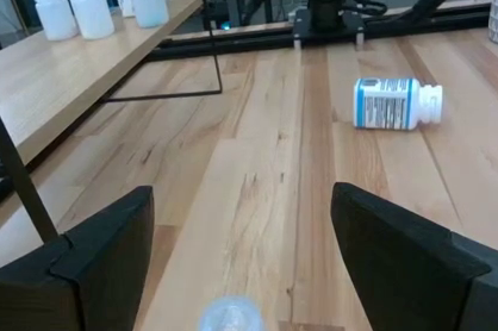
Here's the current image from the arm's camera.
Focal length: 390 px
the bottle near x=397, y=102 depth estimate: 15.5 inches.
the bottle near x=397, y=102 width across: 2.0 inches.
